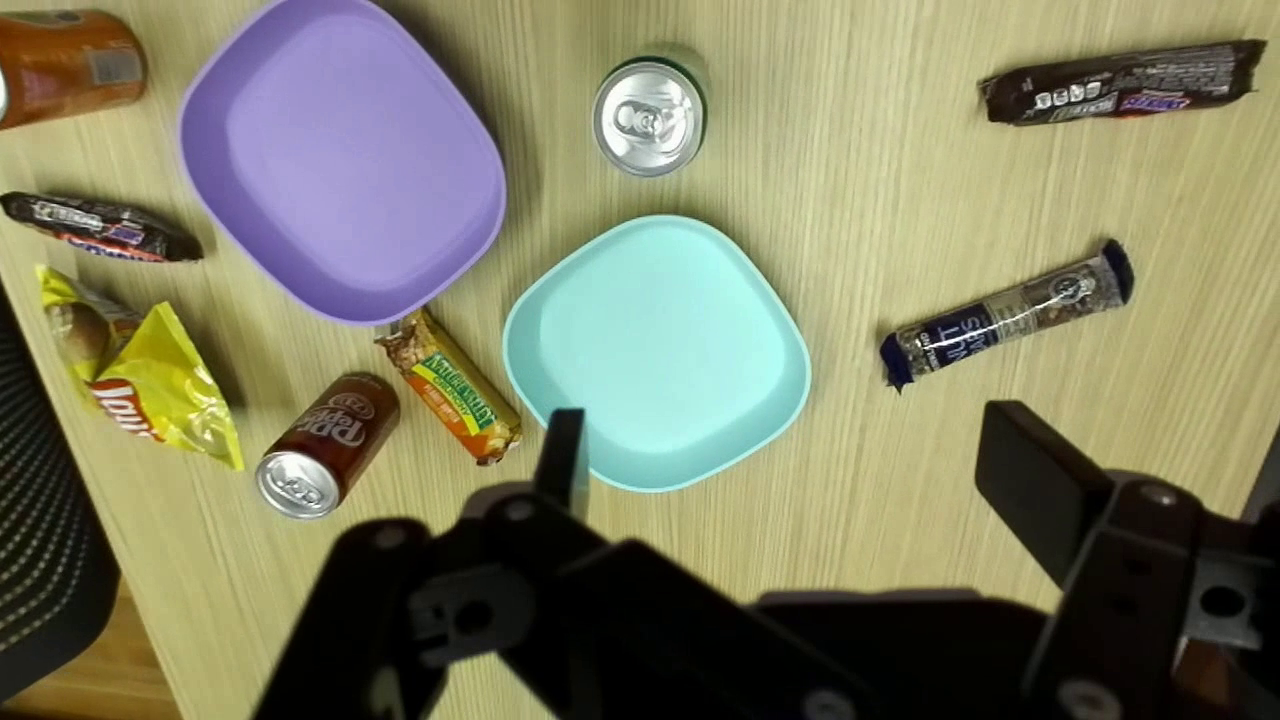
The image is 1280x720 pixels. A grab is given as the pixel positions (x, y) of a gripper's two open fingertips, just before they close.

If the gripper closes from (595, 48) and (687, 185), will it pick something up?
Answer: Yes

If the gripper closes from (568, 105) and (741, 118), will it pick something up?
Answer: Yes

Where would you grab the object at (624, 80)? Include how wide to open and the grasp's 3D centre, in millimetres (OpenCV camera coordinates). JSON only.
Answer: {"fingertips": [[587, 73], [719, 146]], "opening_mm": 77, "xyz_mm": [4, -124, 374]}

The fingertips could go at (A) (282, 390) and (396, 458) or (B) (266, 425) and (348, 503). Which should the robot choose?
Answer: B

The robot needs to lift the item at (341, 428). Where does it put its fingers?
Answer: [[271, 423], [368, 491]]

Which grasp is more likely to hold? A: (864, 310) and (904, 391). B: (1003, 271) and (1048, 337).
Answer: B

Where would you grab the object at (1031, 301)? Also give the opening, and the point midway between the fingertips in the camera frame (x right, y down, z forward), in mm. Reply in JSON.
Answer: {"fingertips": [[988, 281], [1009, 345]], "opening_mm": 50, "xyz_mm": [231, -24, 478]}

